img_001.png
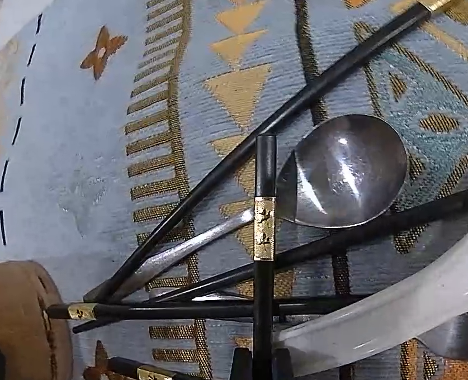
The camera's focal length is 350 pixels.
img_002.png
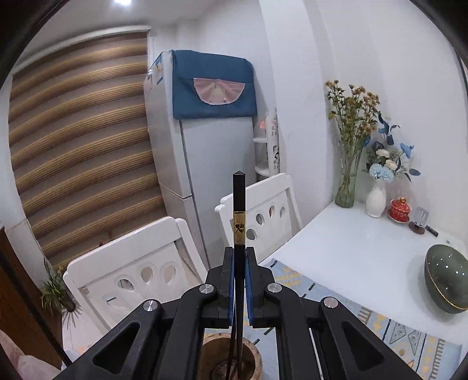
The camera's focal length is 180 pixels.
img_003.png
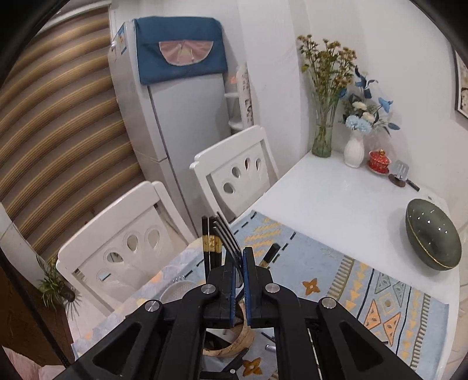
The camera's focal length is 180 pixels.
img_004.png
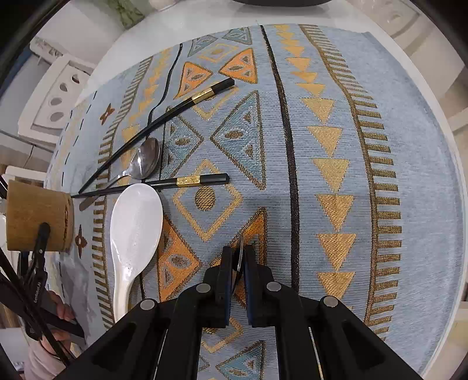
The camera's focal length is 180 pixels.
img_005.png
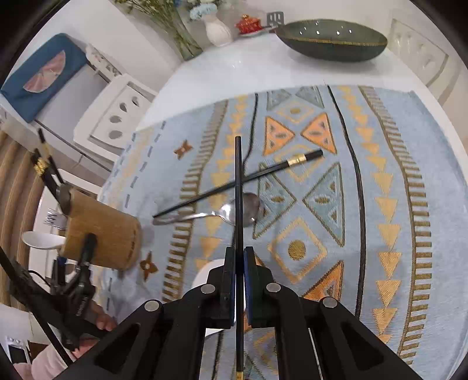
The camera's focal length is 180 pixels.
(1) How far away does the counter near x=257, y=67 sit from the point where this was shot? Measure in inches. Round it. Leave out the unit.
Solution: 14
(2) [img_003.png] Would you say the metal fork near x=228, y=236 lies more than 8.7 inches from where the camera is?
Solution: No
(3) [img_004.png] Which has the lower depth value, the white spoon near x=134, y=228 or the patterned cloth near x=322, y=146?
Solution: patterned cloth
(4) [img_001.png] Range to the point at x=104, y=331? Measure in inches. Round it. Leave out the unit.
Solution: 7
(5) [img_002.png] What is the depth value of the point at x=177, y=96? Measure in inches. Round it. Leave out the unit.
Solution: 29
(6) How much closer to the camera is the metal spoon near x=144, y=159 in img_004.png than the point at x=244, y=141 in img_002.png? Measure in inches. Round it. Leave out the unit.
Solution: 37
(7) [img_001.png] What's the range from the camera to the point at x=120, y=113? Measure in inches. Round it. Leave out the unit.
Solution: 7
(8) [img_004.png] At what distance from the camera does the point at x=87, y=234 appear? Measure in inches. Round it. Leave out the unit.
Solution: 7
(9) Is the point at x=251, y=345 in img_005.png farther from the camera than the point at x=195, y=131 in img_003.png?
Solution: No
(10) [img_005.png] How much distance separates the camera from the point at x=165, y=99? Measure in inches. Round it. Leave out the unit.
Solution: 19
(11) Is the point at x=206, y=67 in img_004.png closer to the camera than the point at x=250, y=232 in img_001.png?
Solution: No
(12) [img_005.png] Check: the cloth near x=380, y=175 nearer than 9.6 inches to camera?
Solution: Yes
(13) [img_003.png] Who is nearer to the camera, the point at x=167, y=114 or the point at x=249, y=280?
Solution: point at x=249, y=280
